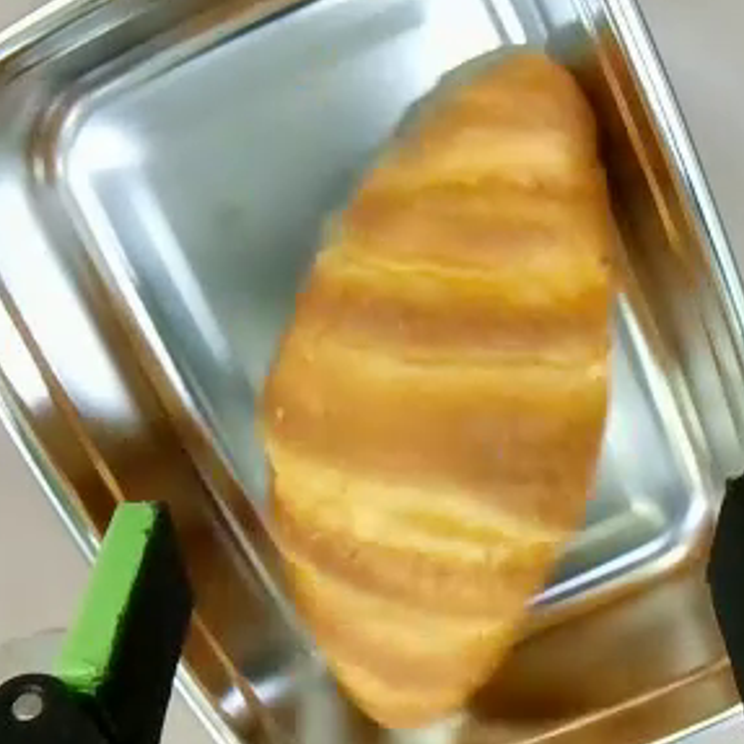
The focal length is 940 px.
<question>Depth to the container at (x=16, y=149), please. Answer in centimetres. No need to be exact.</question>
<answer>Looks like 18cm.</answer>
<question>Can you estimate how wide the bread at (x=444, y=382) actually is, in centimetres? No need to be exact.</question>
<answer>Roughly 6cm.</answer>
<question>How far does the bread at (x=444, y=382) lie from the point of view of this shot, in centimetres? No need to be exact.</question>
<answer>I'd say 17cm.</answer>
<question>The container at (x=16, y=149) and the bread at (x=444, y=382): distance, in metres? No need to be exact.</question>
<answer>Straight line: 0.10m.</answer>
